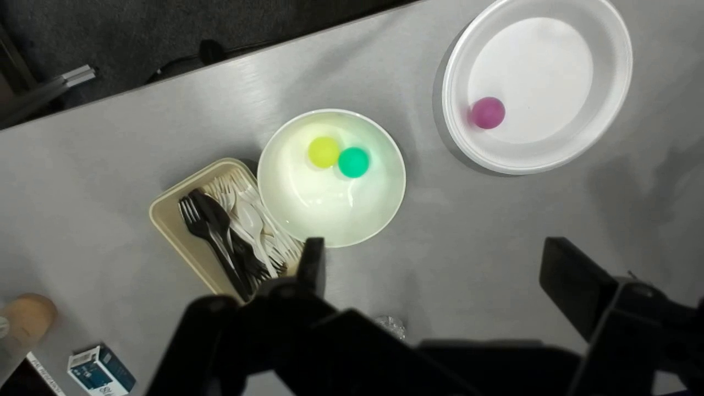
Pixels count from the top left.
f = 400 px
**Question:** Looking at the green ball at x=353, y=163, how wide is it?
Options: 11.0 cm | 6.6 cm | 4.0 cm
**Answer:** 4.0 cm

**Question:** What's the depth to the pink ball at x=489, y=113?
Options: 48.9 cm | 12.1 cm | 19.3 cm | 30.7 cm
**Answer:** 48.9 cm

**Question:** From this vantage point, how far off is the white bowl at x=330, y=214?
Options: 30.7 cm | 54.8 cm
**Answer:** 54.8 cm

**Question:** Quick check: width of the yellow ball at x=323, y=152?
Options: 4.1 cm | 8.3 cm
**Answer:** 4.1 cm

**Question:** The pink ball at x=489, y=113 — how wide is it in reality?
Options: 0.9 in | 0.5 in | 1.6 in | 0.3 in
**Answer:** 1.6 in

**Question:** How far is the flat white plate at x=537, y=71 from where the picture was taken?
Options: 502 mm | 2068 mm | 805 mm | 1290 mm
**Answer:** 502 mm

